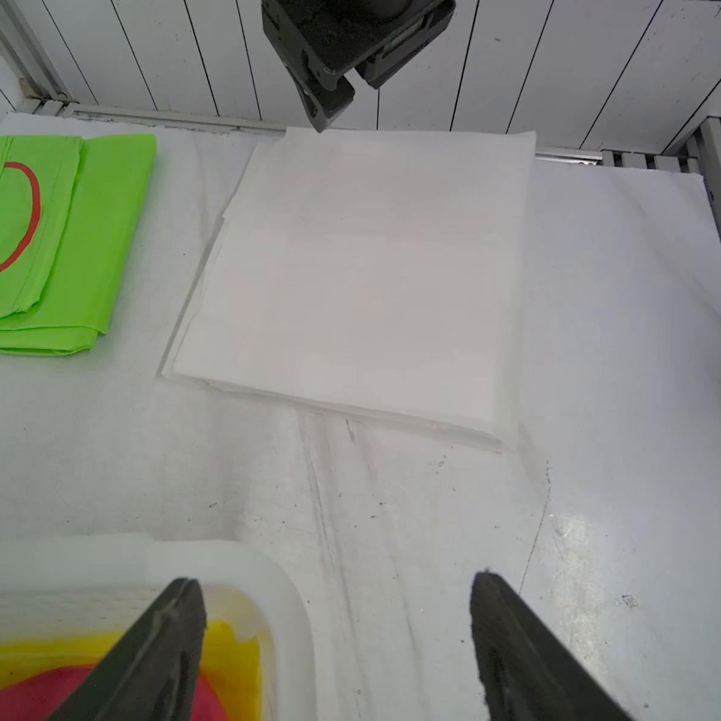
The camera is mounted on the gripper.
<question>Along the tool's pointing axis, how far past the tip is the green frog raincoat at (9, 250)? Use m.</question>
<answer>approx. 0.267 m</answer>
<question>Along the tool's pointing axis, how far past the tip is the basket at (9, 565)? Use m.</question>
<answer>approx. 0.044 m</answer>
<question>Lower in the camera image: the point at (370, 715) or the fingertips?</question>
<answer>the point at (370, 715)</answer>
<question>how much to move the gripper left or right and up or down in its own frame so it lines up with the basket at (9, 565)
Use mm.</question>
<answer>121 mm to the left; 50 mm down</answer>
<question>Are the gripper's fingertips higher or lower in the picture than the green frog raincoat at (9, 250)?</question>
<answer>lower</answer>
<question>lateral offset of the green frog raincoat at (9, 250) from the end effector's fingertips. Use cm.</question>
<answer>25.0 cm to the left</answer>
